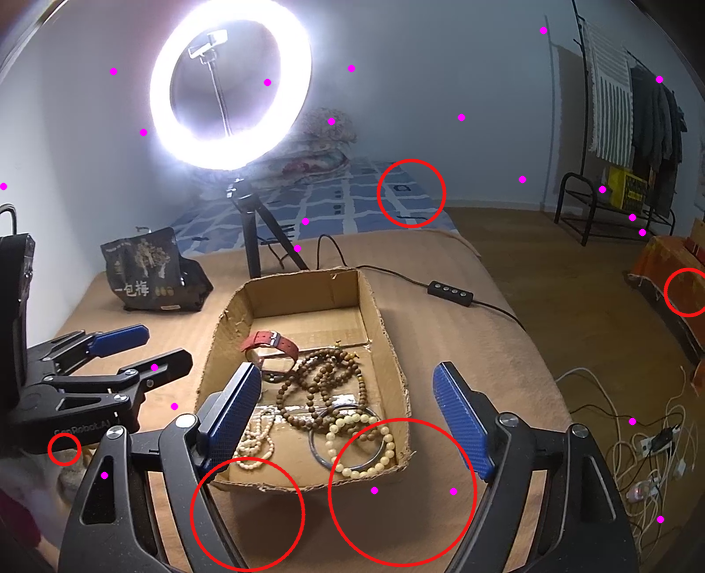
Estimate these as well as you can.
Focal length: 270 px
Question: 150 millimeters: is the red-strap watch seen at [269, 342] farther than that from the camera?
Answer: Yes.

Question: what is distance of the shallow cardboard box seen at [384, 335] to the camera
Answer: 256 millimeters.

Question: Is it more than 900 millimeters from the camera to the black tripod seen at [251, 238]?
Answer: No.

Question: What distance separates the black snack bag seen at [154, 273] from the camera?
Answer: 386 millimeters.

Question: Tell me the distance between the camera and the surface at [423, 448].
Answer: 212 millimeters.

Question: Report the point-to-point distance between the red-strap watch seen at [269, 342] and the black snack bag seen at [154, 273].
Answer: 297 millimeters.

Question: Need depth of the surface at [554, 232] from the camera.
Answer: 1252 millimeters.

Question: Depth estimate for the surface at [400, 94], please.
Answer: 1205 millimeters.

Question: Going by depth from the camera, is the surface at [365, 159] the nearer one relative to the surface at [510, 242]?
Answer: No.

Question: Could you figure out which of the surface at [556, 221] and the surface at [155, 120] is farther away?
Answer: The surface at [556, 221].

